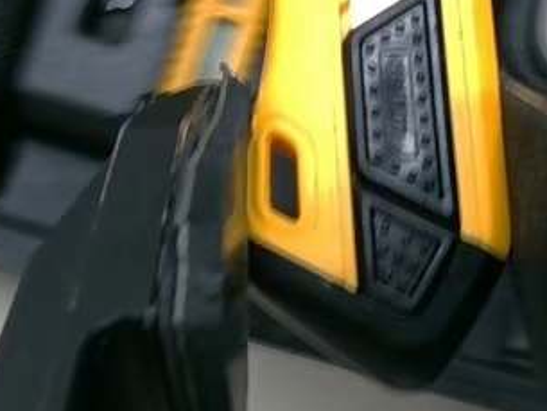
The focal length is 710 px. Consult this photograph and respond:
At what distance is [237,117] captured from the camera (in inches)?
3.18

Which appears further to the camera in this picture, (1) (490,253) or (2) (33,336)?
(1) (490,253)

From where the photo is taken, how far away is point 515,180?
0.085m

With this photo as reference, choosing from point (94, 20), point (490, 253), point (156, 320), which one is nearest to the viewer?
point (156, 320)

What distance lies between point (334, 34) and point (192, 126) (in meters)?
0.029

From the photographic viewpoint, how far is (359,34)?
95 millimetres

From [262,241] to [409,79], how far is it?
0.094 feet

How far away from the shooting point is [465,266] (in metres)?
0.087

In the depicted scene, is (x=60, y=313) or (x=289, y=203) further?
(x=289, y=203)

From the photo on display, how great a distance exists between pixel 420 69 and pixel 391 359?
38 millimetres

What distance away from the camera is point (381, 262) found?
88mm

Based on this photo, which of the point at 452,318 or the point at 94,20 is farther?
the point at 94,20

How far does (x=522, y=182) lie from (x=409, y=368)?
2.7 centimetres

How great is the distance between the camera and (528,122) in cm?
8.0

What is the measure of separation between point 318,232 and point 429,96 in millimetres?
23

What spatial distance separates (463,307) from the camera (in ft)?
0.286

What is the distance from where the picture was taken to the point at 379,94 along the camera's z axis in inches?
3.63

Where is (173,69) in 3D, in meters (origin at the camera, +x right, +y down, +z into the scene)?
(-0.020, -0.027, 0.141)

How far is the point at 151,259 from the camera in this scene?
62 millimetres

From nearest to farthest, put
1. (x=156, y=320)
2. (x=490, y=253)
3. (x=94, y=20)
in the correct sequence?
(x=156, y=320) < (x=490, y=253) < (x=94, y=20)

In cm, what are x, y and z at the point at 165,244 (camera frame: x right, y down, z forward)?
(-0.9, 0.3, 6.3)

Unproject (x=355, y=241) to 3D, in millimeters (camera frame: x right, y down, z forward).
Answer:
(10, 4, 89)
